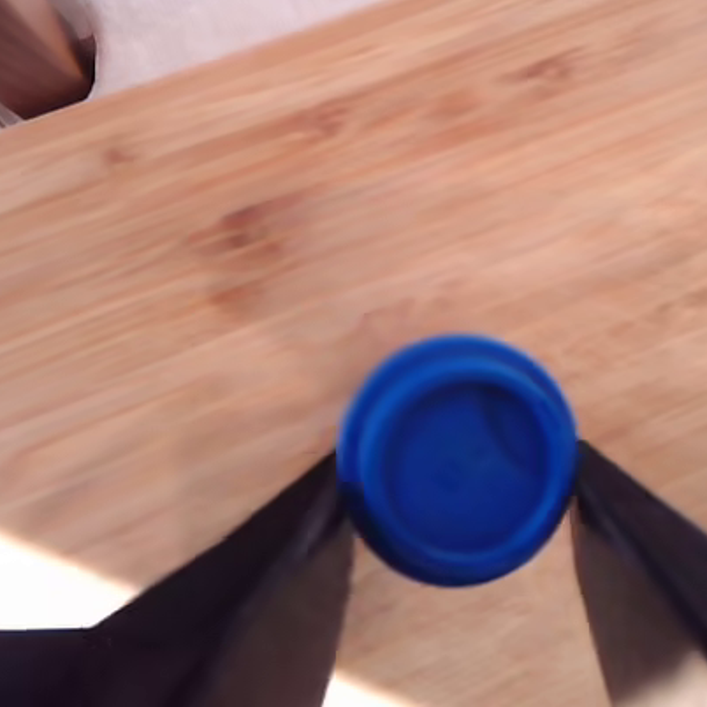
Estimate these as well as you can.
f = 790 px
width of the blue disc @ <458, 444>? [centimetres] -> 3.6 cm
